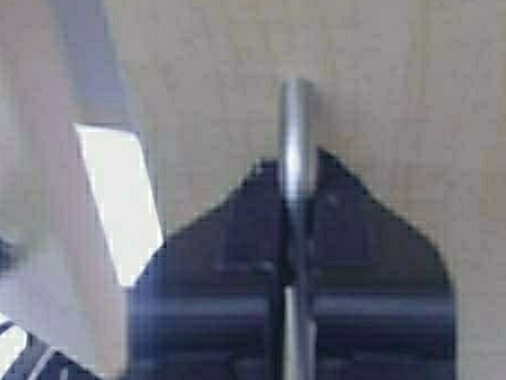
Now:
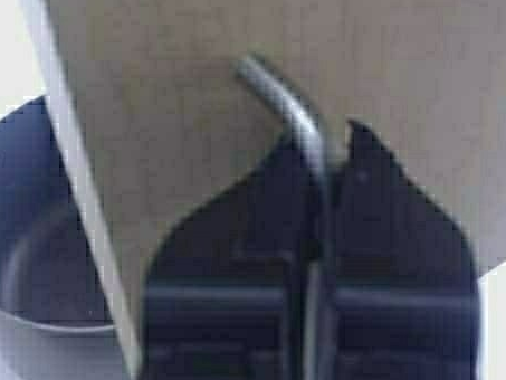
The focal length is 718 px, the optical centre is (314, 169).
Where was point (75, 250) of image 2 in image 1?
out of view
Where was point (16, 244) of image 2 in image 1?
out of view
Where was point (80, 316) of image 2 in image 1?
out of view
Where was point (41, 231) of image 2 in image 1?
out of view
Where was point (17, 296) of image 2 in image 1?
out of view
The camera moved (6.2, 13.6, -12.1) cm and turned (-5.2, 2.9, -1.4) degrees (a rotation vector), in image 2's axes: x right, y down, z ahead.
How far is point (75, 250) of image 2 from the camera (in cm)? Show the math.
Match in image 1: out of view, so can't triangulate
Depth by eye: about 60.9 cm
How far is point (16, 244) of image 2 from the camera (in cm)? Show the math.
Match in image 1: out of view, so can't triangulate
Depth by eye: about 60.1 cm
